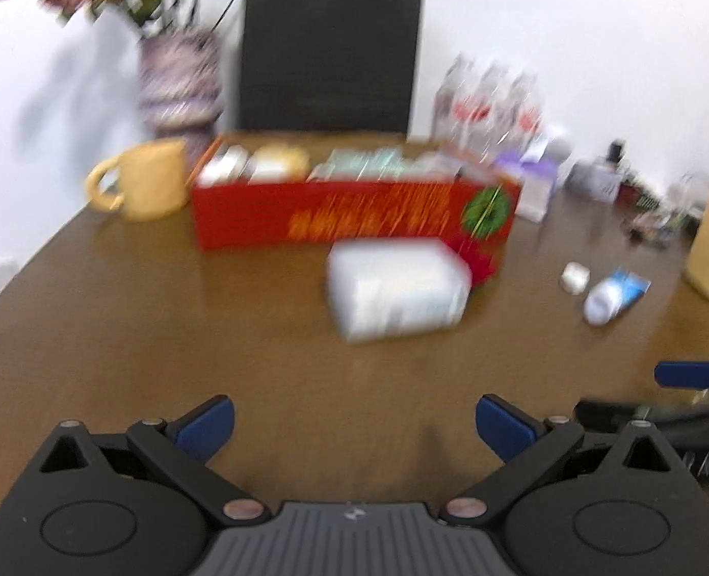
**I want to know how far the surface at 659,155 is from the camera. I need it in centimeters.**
~72.1 centimeters

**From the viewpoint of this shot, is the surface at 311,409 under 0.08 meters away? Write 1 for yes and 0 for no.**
0

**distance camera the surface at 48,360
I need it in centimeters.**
~19.8 centimeters

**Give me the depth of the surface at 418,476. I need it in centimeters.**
~15.6 centimeters

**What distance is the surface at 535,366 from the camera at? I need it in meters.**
~0.219 meters

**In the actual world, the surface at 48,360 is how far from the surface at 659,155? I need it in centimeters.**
~121.5 centimeters

